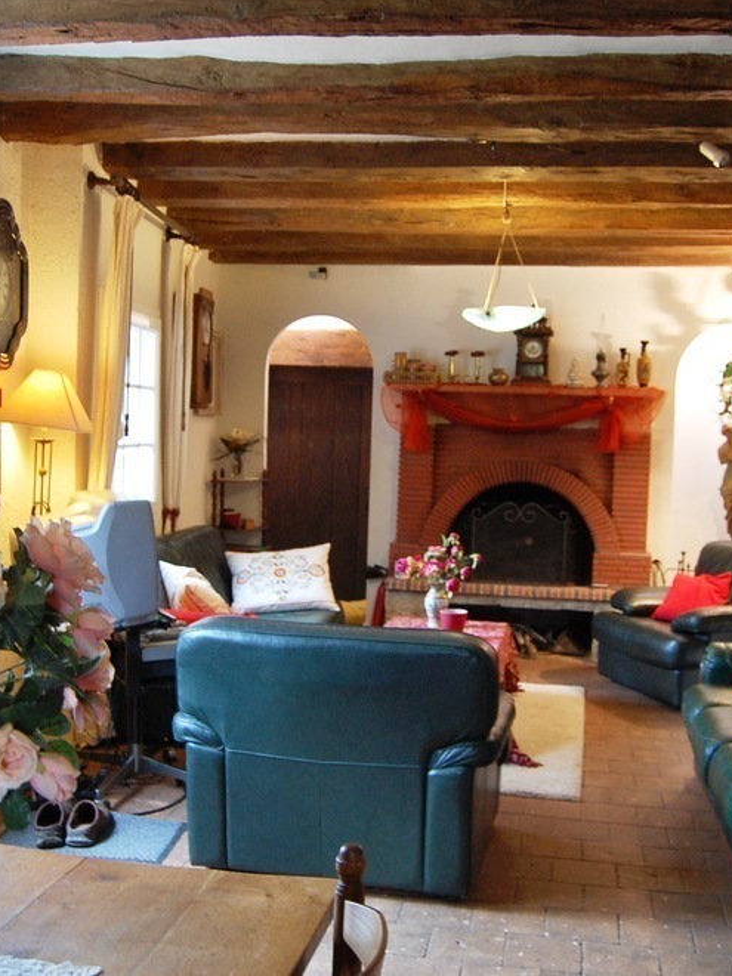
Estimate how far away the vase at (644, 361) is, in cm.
759.7
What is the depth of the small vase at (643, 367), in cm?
759.7
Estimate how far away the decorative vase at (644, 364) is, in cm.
759.7
